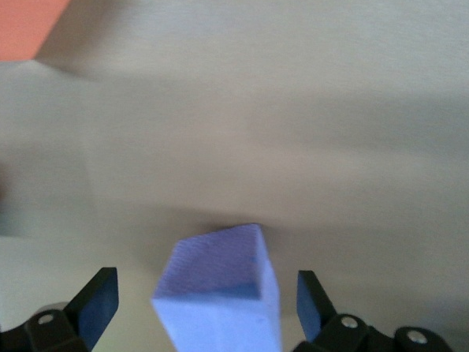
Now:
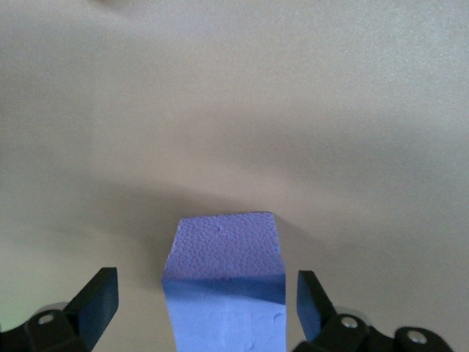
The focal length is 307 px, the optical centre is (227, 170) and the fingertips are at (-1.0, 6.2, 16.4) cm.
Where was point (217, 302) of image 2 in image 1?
[204, 314]
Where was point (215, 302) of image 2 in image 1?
[202, 314]
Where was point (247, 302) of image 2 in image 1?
[229, 312]
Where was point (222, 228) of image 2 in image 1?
[211, 244]
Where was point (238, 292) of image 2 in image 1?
[218, 303]
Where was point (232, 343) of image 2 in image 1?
[228, 350]
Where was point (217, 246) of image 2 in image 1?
[202, 262]
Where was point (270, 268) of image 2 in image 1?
[244, 278]
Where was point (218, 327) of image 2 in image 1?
[212, 336]
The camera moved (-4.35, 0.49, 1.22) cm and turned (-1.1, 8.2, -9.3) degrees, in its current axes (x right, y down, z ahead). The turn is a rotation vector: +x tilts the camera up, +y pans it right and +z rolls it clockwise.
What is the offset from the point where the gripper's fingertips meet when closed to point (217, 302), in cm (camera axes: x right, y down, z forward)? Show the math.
Same point in image 1: (204, 314)
Lens distortion: small
Corrected for the turn = (204, 314) rotated by (1.1, -8.2, 9.3) degrees = (136, 301)
Shift in x = 136 − 217 = -81 px
Pixels from centre = 136 − 227 = -91 px
Depth = (focal length × move right − pixels from centre × move ahead) / shift = (307 × (-4.35) − (-91) × 1.22) / (-81) = (-1335.45 − (-111.02)) / (-81) = -1224.43 / (-81) = 15.1 cm
Right of the camera = (x − centre x) × depth / focal length = (217 − 227) × 15.1 / 307 = -0.5 cm
Down from the camera = (y − centre y) × depth / focal length = (302 − 170) × 15.1 / 307 = 6.5 cm
From the fingertips = (right, down, depth) − fingertips = (-0.5, 6.5, 15.1) − (-1.0, 6.2, 16.4) = (0.5, 0.3, -1.3) cm
Would the fingertips close on that exact spot? yes
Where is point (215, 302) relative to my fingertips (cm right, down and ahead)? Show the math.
Same point in image 1: (202, 314)
Lens distortion: small
Corrected for the turn = (202, 314) rotated by (1.1, -8.2, 9.3) degrees = (134, 301)
Shift in x = 134 − 215 = -81 px
Pixels from centre = 134 − 227 = -93 px
Depth = (focal length × move right − pixels from centre × move ahead) / shift = (307 × (-4.35) − (-93) × 1.22) / (-81) = (-1335.45 − (-113.46)) / (-81) = -1221.99 / (-81) = 15.1 cm
Right of the camera = (x − centre x) × depth / focal length = (215 − 227) × 15.1 / 307 = -0.6 cm
Down from the camera = (y − centre y) × depth / focal length = (302 − 170) × 15.1 / 307 = 6.5 cm
From the fingertips = (right, down, depth) − fingertips = (-0.6, 6.5, 15.1) − (-1.0, 6.2, 16.4) = (0.4, 0.3, -1.3) cm
Would the fingertips close on that exact spot? yes
